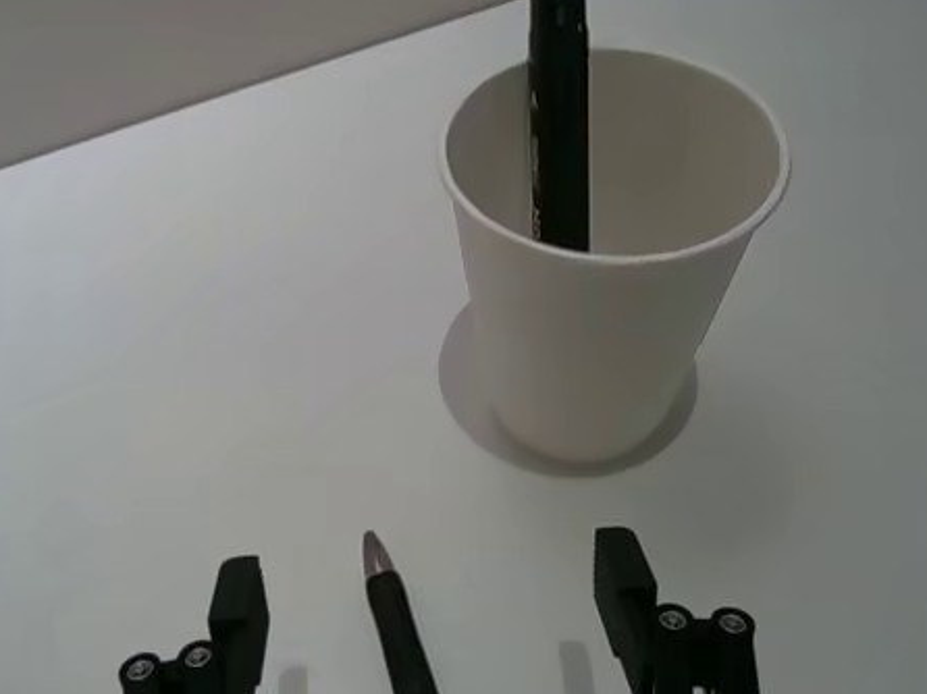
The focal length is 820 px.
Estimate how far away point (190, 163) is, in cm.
39.5
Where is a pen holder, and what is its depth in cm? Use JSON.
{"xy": [612, 302], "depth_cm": 19.9}
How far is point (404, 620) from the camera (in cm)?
23.0
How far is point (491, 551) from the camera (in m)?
0.253
